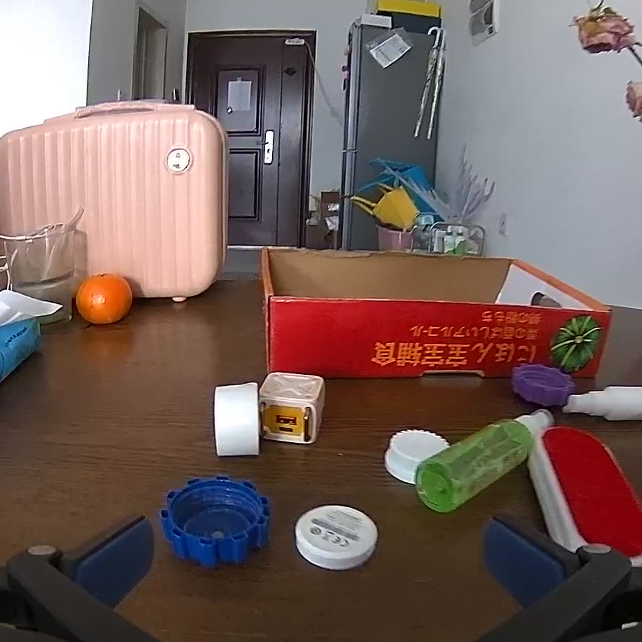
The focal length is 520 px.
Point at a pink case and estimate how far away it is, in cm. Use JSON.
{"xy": [115, 200], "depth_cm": 54.6}
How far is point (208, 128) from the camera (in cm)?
52.9
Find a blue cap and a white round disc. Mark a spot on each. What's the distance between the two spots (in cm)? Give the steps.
Blue cap: at (214, 518), depth ≈ 25.9 cm
White round disc: at (336, 536), depth ≈ 24.9 cm
Difference across the image ≈ 6.3 cm
Depth difference = 25.9 - 24.9 = 1.0 cm
Distance = √(difference across the image² + depth difference²) = √(6.3² + 1.0²) = 6.4 cm
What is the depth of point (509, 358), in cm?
44.5
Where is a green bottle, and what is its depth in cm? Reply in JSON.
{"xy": [475, 463], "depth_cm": 28.4}
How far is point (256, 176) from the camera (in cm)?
450.3
